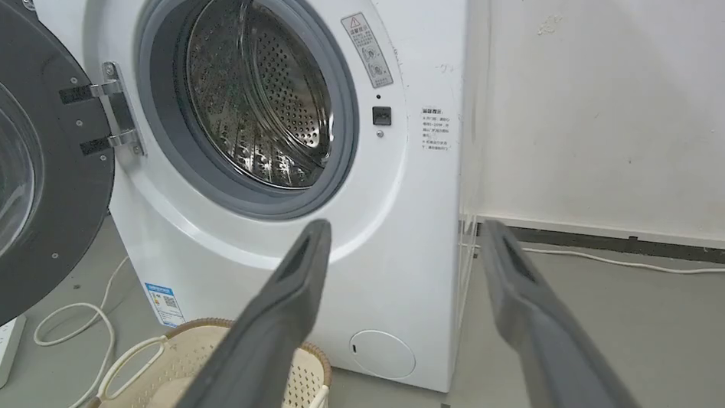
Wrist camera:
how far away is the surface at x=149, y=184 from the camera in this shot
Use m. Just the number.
0.645
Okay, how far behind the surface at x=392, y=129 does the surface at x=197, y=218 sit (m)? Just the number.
0.197
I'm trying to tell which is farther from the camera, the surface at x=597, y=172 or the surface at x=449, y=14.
surface at x=597, y=172
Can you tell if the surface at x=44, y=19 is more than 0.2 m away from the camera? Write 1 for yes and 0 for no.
1
